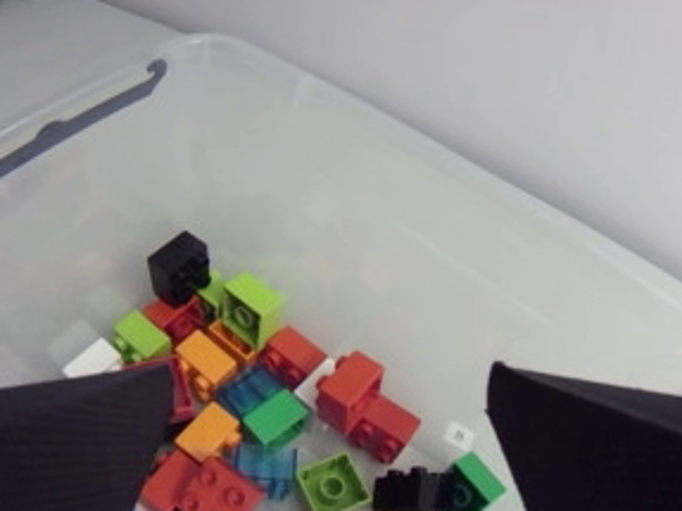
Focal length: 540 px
Q: Hey, which is nearer the camera, the bricks at column 341, row 488 or point column 405, row 179?
A: Between the bricks at column 341, row 488 and point column 405, row 179, the one closer to the camera is point column 405, row 179.
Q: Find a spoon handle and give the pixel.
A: I can't see the spoon handle here.
Q: Depth reading at point column 552, row 10? Report lengths in centimetres.
A: Point column 552, row 10 is at a depth of 39.0 cm.
Q: Can you tell how far point column 46, row 169 is from the camera? Report lengths in centimetres.
A: Along the camera's viewing axis, point column 46, row 169 is 21.1 cm out.
